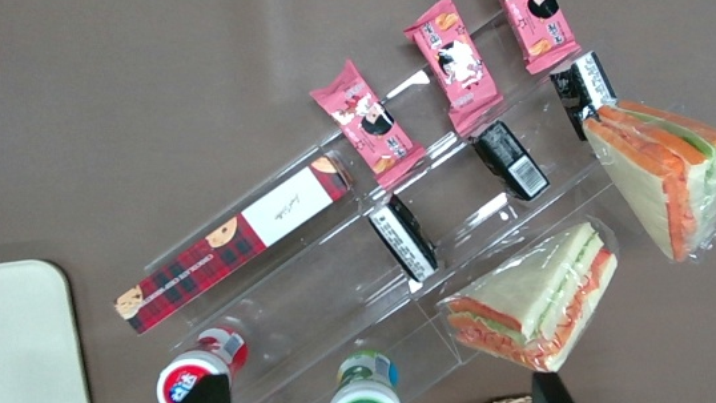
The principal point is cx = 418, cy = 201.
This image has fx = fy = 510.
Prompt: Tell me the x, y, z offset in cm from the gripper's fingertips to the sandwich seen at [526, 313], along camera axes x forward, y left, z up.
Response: (18.8, -8.2, -2.2)

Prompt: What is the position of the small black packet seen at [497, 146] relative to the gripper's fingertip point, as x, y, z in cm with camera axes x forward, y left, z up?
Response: (28.4, -7.7, 10.0)

